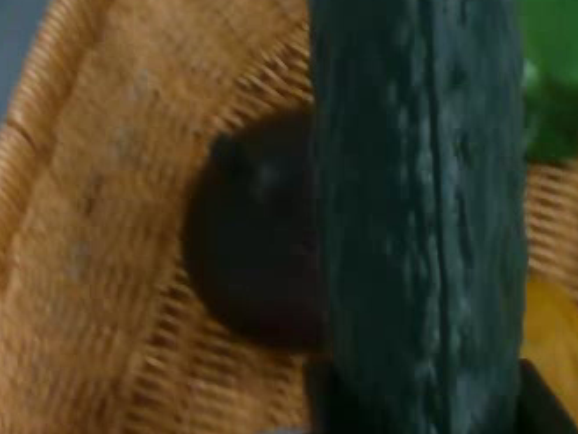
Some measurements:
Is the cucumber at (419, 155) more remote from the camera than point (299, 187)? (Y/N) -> N
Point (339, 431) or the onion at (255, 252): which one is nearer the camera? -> Point (339, 431), by the look of it.
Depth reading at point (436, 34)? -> Approximately 139 millimeters.
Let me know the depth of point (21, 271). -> About 343 millimeters.
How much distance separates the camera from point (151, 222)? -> I'd say 382 millimeters.
